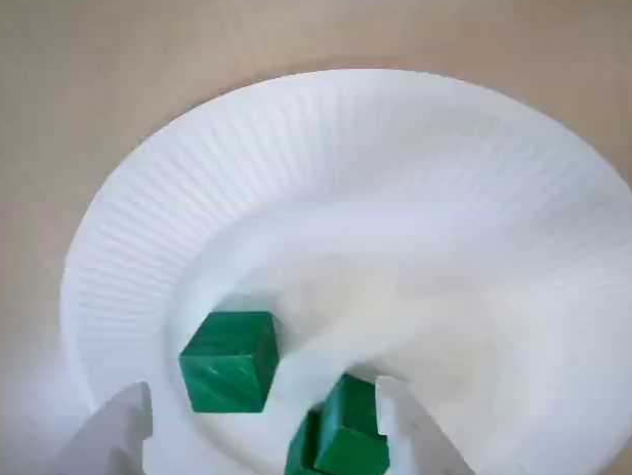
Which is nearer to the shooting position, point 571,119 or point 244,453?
point 571,119

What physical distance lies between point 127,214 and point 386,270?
0.075m

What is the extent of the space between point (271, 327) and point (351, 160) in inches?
2.21

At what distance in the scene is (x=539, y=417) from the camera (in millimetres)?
118

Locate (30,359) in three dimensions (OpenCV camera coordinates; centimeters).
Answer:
(-10.4, 4.4, 12.0)

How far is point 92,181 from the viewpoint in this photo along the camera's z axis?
0.098 m

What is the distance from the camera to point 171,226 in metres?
0.095

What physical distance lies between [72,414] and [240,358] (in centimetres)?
9.5

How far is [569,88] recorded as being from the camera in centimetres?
9.1

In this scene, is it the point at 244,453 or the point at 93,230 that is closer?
the point at 93,230

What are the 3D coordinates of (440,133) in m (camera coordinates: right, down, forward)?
(0.029, -0.024, 0.086)

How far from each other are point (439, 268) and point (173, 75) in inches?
3.45

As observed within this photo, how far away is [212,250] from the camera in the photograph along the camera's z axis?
0.100 m

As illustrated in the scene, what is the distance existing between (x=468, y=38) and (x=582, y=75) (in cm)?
2.9

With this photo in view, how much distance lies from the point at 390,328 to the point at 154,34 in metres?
0.103

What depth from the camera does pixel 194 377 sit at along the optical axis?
91mm

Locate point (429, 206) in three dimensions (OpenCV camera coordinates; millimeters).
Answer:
(30, -8, 97)

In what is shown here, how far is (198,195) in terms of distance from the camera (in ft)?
0.301

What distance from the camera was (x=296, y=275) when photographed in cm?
10.7

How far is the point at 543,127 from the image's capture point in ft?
0.277

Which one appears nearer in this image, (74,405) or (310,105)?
(310,105)
